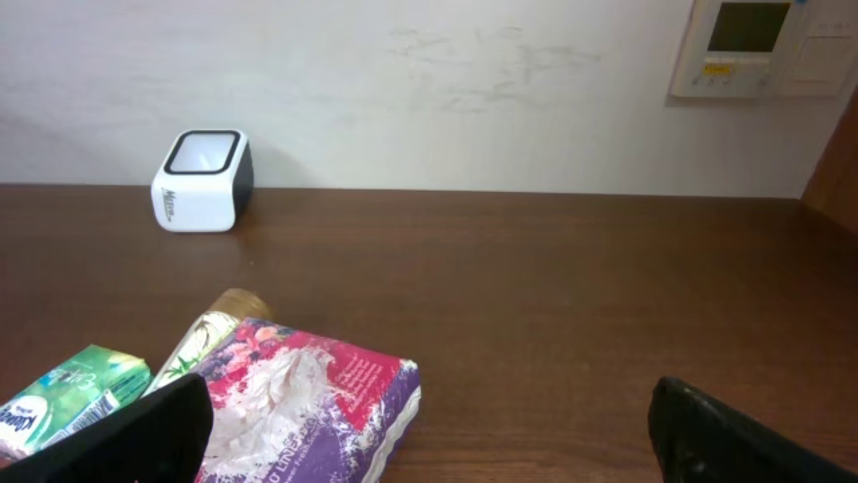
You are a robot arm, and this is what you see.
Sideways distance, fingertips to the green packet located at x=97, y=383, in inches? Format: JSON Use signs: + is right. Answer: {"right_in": -8.2}
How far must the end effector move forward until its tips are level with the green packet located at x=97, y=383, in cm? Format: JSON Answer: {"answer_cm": 13.6}
